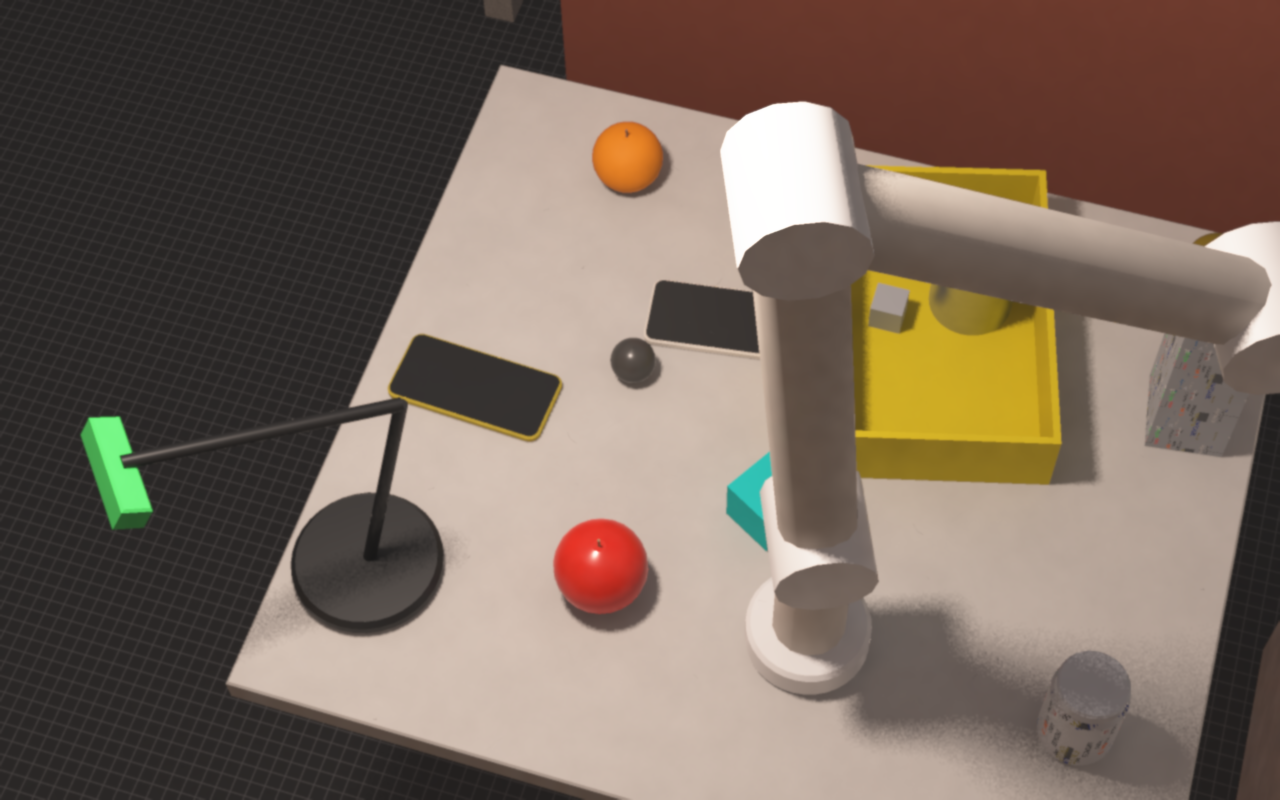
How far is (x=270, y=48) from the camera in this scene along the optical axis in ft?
10.918

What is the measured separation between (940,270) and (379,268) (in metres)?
1.868

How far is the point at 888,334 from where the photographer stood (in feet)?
6.622

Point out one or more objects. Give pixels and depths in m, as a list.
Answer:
- cube (888, 308): 1.997 m

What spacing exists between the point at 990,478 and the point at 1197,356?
0.223m

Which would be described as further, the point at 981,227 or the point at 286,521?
the point at 286,521

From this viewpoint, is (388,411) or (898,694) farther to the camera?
(898,694)

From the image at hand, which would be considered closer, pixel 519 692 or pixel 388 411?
pixel 388 411

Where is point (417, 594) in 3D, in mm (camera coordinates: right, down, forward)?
(-195, 171, 1871)

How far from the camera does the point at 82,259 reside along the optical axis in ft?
10.260

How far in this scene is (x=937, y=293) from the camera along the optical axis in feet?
6.550

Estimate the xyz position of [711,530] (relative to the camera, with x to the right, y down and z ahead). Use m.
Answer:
(0.064, 0.118, 1.918)

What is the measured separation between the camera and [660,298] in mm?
2038

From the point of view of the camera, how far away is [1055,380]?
190.5 centimetres

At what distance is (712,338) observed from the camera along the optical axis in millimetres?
2014

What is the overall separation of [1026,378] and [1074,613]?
241mm

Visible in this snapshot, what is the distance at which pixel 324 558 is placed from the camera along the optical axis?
6.203ft

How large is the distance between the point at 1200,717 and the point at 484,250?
80.0cm
